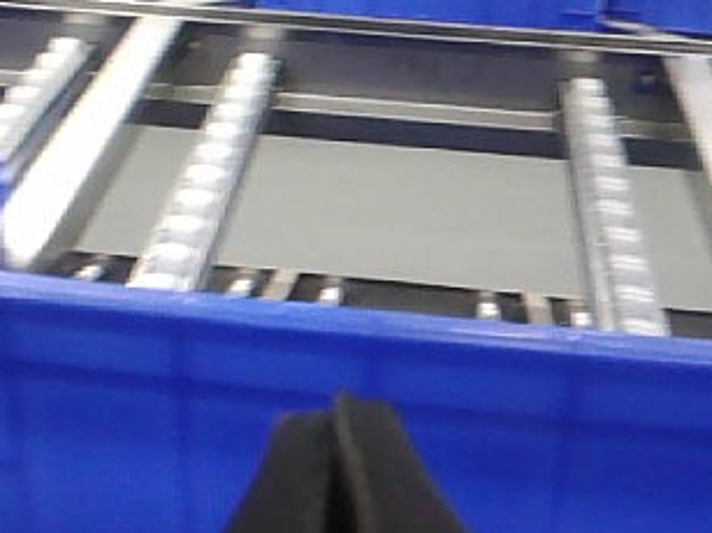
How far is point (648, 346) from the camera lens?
38.2 cm

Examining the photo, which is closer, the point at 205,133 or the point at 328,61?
the point at 205,133

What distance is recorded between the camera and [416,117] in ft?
3.21

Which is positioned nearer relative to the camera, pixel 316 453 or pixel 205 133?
pixel 316 453

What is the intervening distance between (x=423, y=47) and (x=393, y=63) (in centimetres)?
3.0

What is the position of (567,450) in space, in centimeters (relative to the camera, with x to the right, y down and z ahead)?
(7.3, 6.3, 40.2)

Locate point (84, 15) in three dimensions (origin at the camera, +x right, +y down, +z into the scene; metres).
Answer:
(-0.237, -0.220, 0.976)

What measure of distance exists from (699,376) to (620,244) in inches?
13.34

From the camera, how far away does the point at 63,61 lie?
93.9 cm

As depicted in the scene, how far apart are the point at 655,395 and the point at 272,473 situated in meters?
0.30

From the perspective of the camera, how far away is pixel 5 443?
0.43 meters

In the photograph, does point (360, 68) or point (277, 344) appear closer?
point (277, 344)

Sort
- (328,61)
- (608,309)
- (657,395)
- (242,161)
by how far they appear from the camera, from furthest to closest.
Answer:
(328,61) > (242,161) > (608,309) > (657,395)

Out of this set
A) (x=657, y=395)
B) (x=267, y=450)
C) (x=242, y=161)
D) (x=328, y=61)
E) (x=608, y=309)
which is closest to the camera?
(x=267, y=450)

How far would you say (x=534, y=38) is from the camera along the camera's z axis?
3.180 feet

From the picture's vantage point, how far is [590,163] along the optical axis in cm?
82.3

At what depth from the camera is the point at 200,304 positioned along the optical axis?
390mm

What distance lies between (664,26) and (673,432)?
1.21m

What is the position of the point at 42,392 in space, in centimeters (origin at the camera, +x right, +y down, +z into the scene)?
(-11.3, 4.5, 41.4)

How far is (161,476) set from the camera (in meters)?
0.43

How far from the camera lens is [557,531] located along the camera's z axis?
42.3 centimetres

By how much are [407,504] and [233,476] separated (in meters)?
0.34

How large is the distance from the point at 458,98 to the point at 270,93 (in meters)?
0.17
